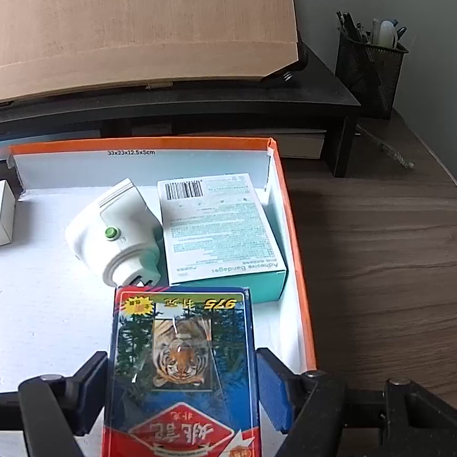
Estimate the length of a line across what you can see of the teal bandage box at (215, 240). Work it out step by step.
Real span ≈ 6.9 cm
Opposite edges: (164, 247), (273, 234)
Apparent span = √((273 − 164)² + (247 − 234)²) = 110 px
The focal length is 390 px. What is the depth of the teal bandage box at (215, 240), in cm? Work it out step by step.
Distance from the camera = focal length × real span / apparent span = 390 × 6.9 / 110 = 24.5 cm
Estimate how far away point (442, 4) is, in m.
0.359
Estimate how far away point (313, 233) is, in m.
0.291
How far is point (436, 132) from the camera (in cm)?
51.6
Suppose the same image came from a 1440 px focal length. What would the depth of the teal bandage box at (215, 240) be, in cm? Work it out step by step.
Distance from the camera = focal length × real span / apparent span = 1440 × 6.9 / 110 = 90.3 cm
